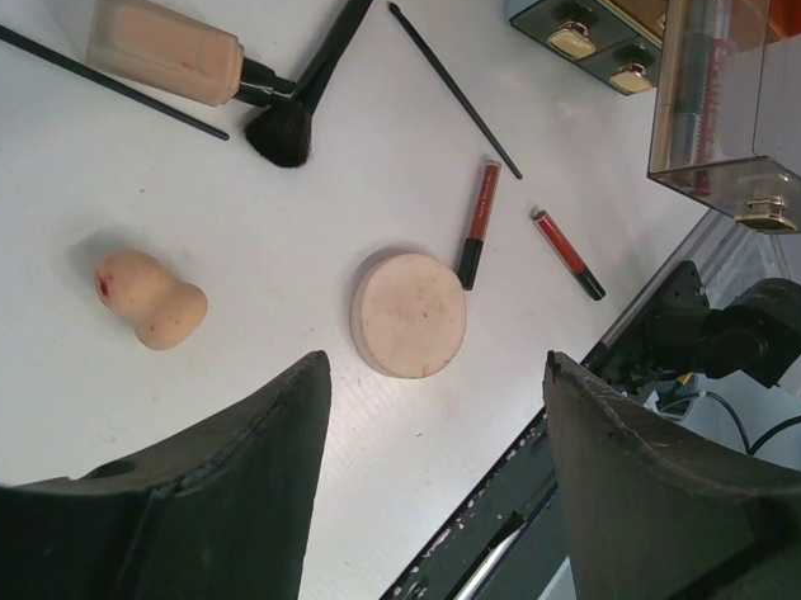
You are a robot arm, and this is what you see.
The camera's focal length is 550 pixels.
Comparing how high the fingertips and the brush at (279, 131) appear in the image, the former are lower.
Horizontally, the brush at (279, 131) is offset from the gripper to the left.
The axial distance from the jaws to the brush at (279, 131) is 19.7 centimeters.
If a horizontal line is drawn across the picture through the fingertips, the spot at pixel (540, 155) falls above it.
